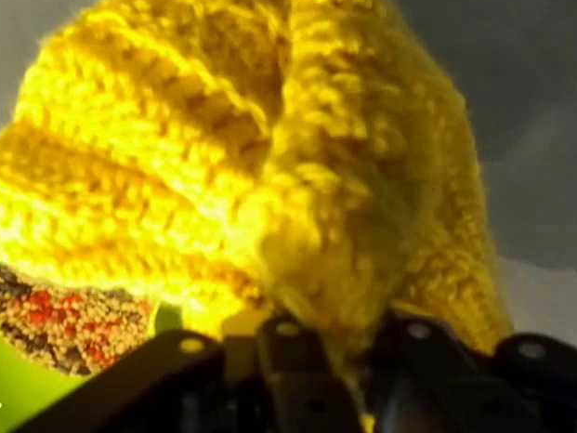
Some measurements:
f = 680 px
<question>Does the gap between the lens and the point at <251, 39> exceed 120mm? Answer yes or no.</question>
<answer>yes</answer>
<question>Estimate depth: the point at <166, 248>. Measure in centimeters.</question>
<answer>Maybe 15.3cm.</answer>
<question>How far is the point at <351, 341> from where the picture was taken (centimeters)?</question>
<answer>13.6cm or so.</answer>
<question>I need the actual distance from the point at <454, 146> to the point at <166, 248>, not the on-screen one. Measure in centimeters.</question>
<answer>It's about 7.3cm.</answer>
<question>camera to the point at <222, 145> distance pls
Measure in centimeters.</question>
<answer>Around 14.6cm.</answer>
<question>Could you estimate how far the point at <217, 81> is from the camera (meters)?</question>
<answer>Roughly 0.150m from the viewpoint.</answer>
